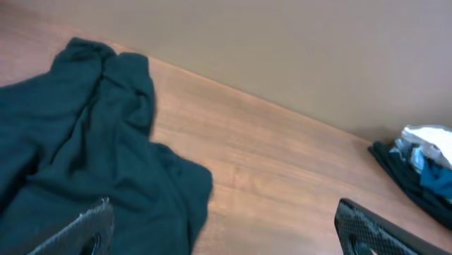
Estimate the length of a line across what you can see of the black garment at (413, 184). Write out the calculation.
Real size ≈ 5.1 cm
Opposite edges: (405, 193), (420, 178)
Size in pixels = √((420 - 405)² + (193 - 178)²) = 21 px
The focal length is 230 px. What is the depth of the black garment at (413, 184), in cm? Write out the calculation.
Depth = focal length × real size / size in pixels = 230 × 5.1 / 21 = 55.9 cm
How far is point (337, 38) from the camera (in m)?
0.530
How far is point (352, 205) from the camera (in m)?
0.084
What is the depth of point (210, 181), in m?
0.353
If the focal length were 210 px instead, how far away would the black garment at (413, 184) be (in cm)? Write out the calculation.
Depth = focal length × real size / size in pixels = 210 × 5.1 / 21 = 51.0 cm
